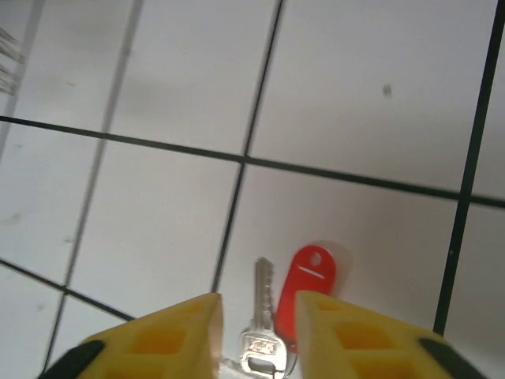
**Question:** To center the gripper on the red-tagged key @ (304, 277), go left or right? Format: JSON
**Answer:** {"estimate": "right"}

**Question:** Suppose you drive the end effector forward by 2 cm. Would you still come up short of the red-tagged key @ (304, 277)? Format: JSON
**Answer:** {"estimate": true}

